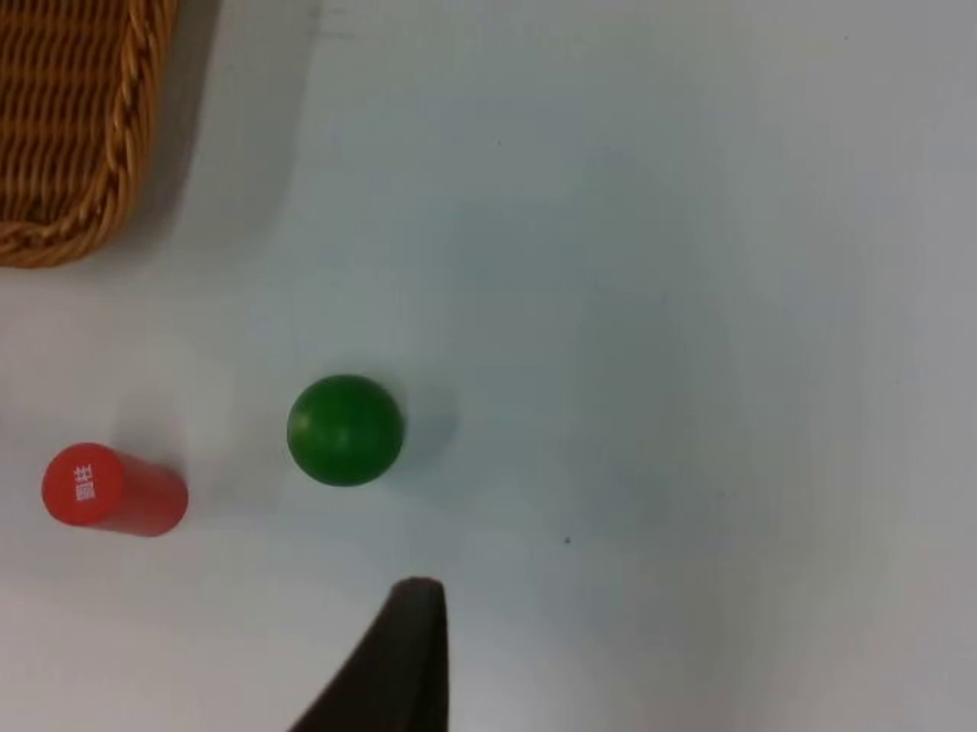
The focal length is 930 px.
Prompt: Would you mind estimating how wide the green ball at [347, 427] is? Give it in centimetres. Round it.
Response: That'd be about 4 centimetres.

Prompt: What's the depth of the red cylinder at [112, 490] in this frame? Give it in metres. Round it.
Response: The depth is 0.32 metres.

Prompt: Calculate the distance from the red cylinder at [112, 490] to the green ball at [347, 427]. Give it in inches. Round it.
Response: Approximately 3 inches.

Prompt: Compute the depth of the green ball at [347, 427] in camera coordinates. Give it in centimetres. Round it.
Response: Roughly 34 centimetres from the viewpoint.

